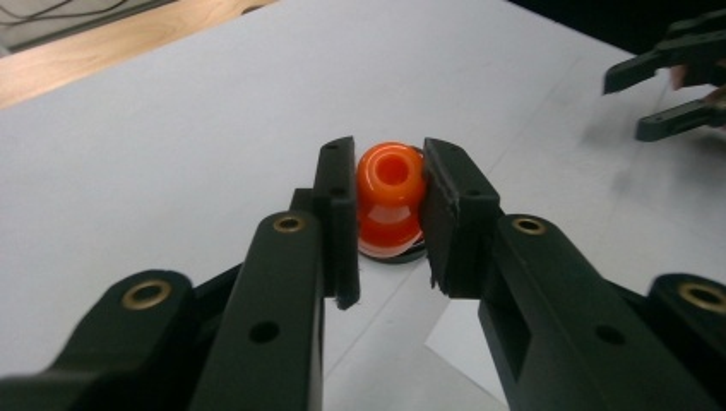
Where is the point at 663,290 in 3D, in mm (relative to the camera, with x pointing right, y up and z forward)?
(50, -14, 61)

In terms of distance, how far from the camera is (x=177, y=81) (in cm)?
30.6

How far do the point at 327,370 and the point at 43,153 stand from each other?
0.235m

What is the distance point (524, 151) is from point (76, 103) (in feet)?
1.161

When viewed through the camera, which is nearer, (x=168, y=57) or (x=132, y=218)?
(x=132, y=218)

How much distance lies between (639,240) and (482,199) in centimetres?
26.1

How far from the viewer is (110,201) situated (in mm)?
230

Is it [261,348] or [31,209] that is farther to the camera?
[31,209]

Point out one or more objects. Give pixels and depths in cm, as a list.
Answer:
- stamp (391,199): 10.1 cm

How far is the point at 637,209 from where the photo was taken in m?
0.288

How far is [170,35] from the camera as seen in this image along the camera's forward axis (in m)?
0.378

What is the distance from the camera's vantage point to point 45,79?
0.310 metres

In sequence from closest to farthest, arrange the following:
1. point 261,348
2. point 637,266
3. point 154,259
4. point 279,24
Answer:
point 261,348
point 154,259
point 637,266
point 279,24

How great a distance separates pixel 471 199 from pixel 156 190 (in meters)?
0.224

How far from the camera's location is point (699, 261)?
0.265 meters

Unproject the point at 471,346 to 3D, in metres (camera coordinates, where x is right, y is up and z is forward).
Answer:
(0.060, -0.078, 0.206)

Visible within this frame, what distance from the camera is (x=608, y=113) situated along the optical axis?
36.3cm

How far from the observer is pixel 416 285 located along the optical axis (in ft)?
0.737
